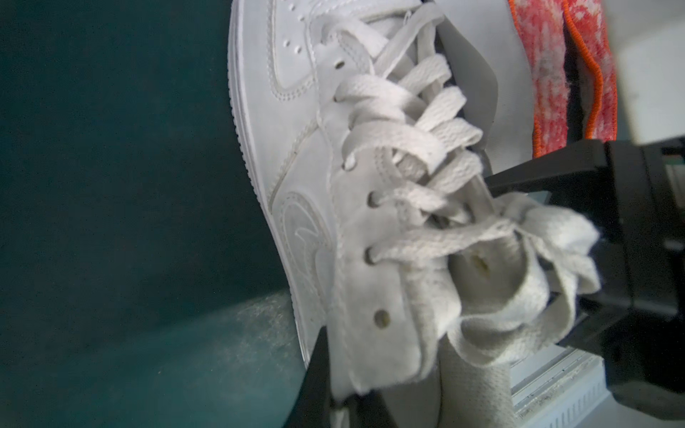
[request] between the spot at pixel (302, 66) and the spot at pixel (528, 86) which is further from camera
[reply] Of the two, the spot at pixel (302, 66) and the spot at pixel (528, 86), the farther is the spot at pixel (528, 86).
[request] Range to the spot at pixel (308, 64)?
[reply] The spot at pixel (308, 64) appears at a camera distance of 0.110 metres.
[request] How far does the spot at pixel (178, 224) lie from the point of view of this shot?
[reply] From where the picture was taken, the spot at pixel (178, 224) is about 0.126 metres away.
[request] Range to the spot at pixel (113, 342)?
[reply] Measured from the camera, the spot at pixel (113, 342) is 0.119 metres away.
[request] What is the true 3D distance from the spot at pixel (308, 64) to the spot at pixel (348, 49)?
[reply] Between the spot at pixel (308, 64) and the spot at pixel (348, 49), the distance is 0.023 metres.
[request] Can you tell how far the spot at pixel (348, 49) is from the camera?
[reply] The spot at pixel (348, 49) sits 0.095 metres from the camera.
[request] what is distance between the spot at pixel (178, 224) and the spot at pixel (157, 359)
[reply] The vector from the spot at pixel (178, 224) to the spot at pixel (157, 359) has a length of 0.067 metres.
